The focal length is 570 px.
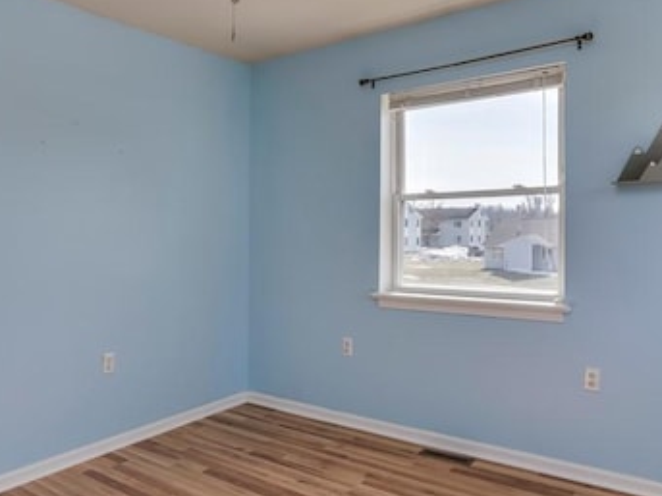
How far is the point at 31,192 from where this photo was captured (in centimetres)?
289

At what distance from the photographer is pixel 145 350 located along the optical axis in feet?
11.5

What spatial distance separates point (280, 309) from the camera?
13.6ft

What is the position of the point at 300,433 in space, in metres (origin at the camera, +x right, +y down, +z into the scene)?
(-0.21, 1.18, 3.65)

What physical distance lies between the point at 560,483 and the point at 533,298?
3.09 ft

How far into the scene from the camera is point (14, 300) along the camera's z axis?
9.26 ft

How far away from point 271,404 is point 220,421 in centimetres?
45

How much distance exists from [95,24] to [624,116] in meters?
2.86

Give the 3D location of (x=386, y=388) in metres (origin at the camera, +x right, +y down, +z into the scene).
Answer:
(0.34, 0.89, 3.65)

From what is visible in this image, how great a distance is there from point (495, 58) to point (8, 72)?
2.57m

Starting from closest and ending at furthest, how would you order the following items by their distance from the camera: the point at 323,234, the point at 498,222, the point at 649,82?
the point at 649,82, the point at 498,222, the point at 323,234

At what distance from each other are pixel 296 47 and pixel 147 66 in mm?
1019

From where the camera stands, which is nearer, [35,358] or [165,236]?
[35,358]

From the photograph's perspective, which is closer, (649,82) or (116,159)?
(649,82)

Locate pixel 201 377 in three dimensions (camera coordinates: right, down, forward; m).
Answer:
(-0.91, 0.90, 3.92)

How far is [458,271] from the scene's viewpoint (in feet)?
11.4

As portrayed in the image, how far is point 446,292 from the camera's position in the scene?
138 inches

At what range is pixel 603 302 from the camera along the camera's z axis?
2.94m

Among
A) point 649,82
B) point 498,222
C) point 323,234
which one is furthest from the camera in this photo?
point 323,234

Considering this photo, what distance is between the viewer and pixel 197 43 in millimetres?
3735

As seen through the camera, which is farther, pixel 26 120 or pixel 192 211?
pixel 192 211

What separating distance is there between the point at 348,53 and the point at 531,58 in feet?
3.94

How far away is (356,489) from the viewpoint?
2.87 metres
